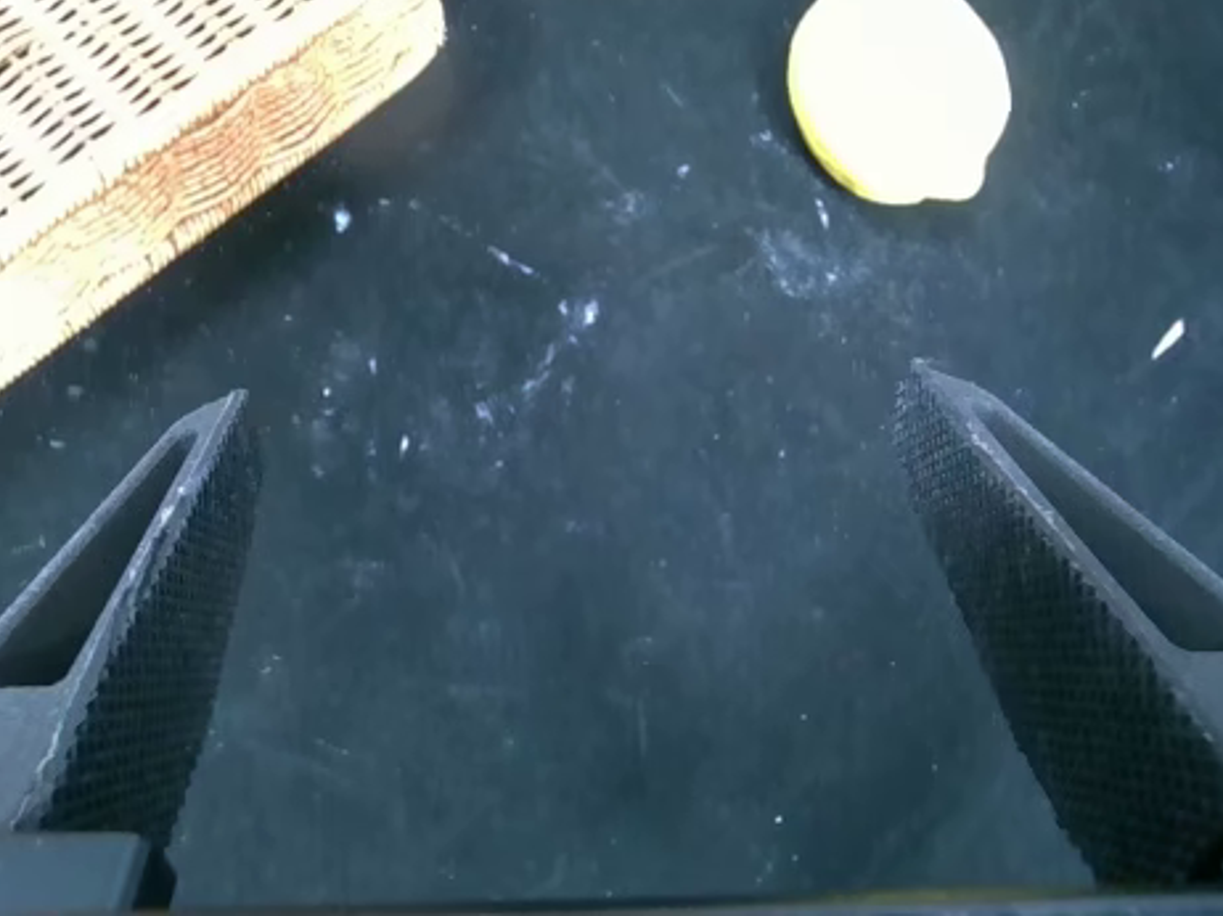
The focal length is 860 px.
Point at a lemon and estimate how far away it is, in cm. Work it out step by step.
Location: (898, 67)
Edge pixels: (790, 87), (1007, 87)
Size in pixels = 1007 - 790 = 217 px
Physical size ~ 7.1 cm
Depth = focal length * physical size / size in pixels = 860 * 7.1 / 217 = 28.1 cm
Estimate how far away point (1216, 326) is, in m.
0.336
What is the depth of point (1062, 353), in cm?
32.5
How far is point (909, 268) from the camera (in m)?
0.322
